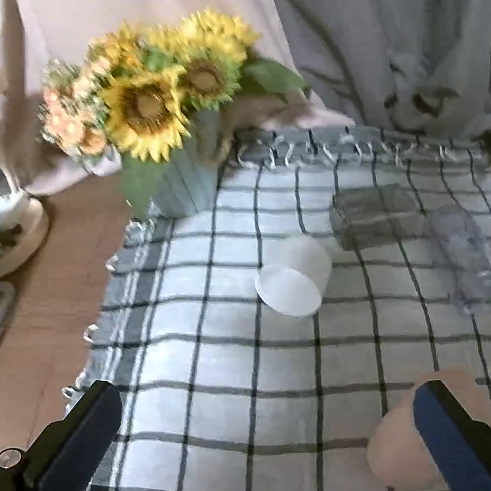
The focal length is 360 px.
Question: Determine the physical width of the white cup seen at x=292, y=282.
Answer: The white cup seen at x=292, y=282: about 6.3cm.

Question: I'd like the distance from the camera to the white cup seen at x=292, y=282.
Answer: 34.2cm, roughly.

